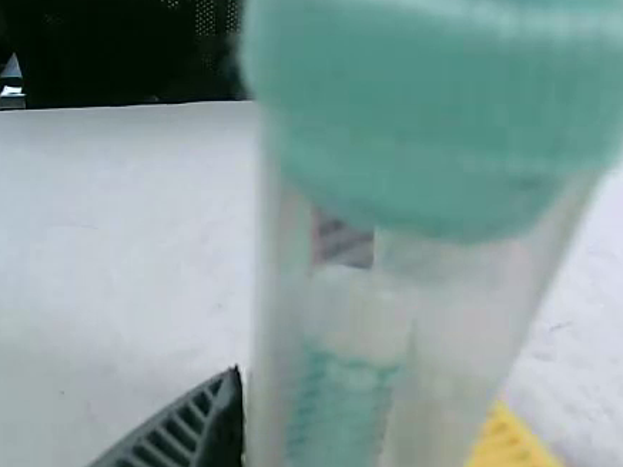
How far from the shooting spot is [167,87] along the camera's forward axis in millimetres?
662

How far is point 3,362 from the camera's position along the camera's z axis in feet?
0.940

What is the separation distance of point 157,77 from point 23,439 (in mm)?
466

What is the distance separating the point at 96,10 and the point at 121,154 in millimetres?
239

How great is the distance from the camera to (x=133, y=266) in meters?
0.343

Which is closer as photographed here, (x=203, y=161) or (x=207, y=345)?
(x=207, y=345)

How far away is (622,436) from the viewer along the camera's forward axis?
0.291 meters

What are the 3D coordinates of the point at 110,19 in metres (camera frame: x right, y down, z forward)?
(-0.187, -0.199, 0.606)

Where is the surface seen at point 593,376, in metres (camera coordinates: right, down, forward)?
(0.137, 0.070, 0.318)

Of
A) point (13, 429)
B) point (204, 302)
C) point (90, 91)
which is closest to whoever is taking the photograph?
point (13, 429)

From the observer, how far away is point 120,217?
37.6 cm

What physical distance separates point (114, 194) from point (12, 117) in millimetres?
124

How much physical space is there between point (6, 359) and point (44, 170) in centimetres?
15.7

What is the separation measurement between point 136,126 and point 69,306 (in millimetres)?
180

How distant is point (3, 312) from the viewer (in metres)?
0.311

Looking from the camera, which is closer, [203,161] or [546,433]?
[546,433]

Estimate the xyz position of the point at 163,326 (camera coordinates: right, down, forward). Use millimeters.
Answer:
(-73, 46, 311)

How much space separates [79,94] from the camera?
2.171 feet

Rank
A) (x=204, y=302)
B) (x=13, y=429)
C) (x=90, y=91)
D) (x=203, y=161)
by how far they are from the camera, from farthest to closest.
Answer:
1. (x=90, y=91)
2. (x=203, y=161)
3. (x=204, y=302)
4. (x=13, y=429)

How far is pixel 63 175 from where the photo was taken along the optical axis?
405 mm

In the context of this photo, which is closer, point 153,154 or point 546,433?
point 546,433

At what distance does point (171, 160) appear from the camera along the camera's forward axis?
16.78 inches

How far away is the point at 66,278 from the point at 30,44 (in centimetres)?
37.8
